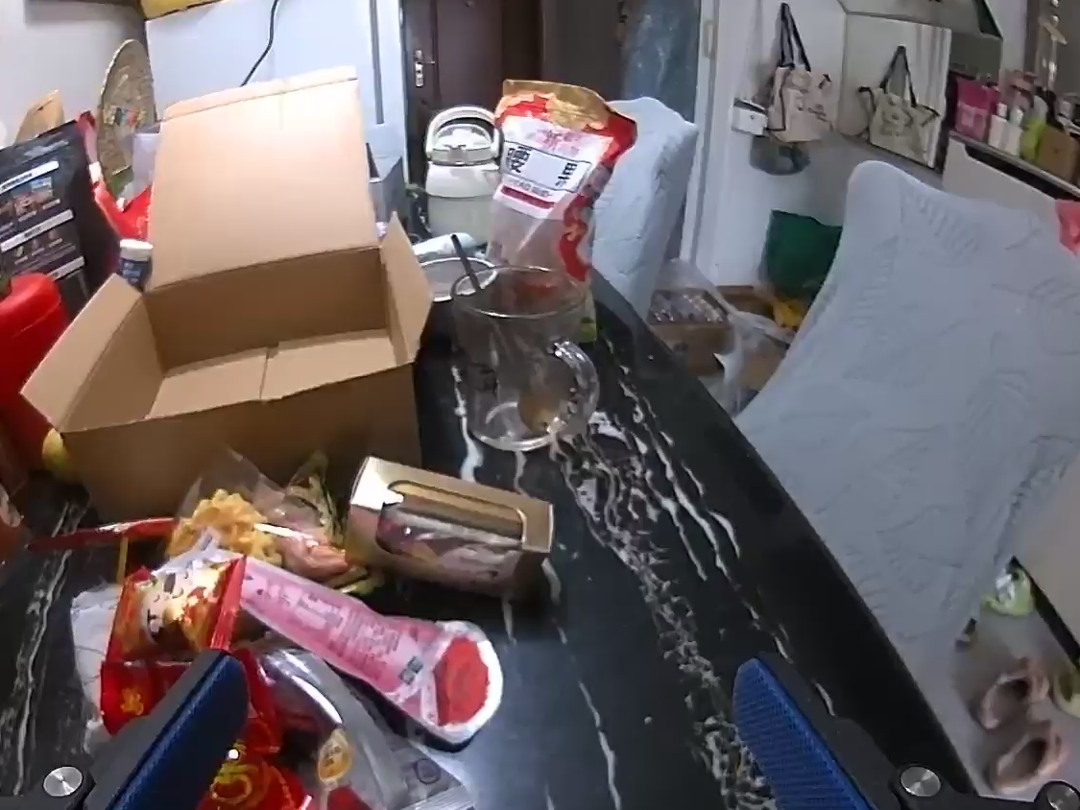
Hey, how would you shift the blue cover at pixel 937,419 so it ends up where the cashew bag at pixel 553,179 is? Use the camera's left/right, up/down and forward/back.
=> 42.8 cm to the left, 19.4 cm up and 4.2 cm back
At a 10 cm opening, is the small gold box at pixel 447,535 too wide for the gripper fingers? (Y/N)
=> N
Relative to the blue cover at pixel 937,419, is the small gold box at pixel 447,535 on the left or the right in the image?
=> left
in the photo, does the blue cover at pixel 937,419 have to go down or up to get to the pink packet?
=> down
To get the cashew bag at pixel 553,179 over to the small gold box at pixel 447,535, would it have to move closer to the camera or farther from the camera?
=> closer
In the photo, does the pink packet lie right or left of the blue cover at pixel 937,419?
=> left
